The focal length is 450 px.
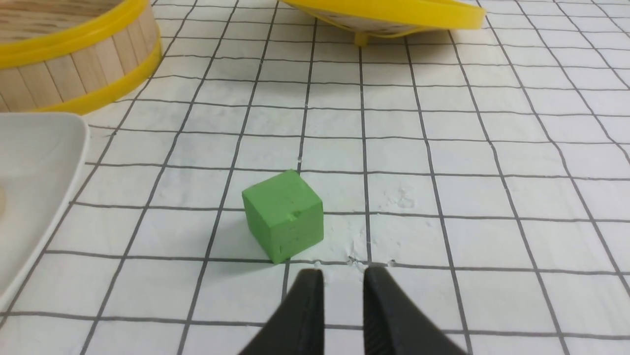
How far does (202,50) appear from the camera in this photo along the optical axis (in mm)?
465

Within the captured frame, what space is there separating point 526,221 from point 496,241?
2.8cm

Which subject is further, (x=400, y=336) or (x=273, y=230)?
(x=273, y=230)

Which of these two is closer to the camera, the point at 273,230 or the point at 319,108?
the point at 273,230

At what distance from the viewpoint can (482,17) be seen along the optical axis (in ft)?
1.345

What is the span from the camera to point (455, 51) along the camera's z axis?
0.458m

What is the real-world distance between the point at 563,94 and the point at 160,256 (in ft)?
1.164

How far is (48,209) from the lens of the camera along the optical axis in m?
0.288

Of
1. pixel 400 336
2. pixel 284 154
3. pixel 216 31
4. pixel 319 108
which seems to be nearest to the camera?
pixel 400 336

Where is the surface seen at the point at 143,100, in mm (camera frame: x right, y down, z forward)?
(-160, -75, 396)

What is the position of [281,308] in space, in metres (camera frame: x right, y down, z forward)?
(-0.009, 0.025, 0.093)

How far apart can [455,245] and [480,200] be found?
0.046 meters

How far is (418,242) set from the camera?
0.904ft

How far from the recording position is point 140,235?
0.930 feet

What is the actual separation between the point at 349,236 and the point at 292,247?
3.9cm

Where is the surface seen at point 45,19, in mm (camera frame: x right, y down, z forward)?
(-286, -169, 457)

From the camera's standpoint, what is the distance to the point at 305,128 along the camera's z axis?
0.364 meters

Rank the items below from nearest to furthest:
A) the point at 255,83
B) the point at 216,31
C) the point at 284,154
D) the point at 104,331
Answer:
the point at 104,331 → the point at 284,154 → the point at 255,83 → the point at 216,31

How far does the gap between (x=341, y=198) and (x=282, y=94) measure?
0.470 feet

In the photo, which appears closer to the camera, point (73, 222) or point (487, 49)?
point (73, 222)

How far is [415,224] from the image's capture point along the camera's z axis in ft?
0.940

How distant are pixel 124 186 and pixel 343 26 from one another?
24.8 centimetres

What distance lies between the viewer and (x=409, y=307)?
3.65 inches
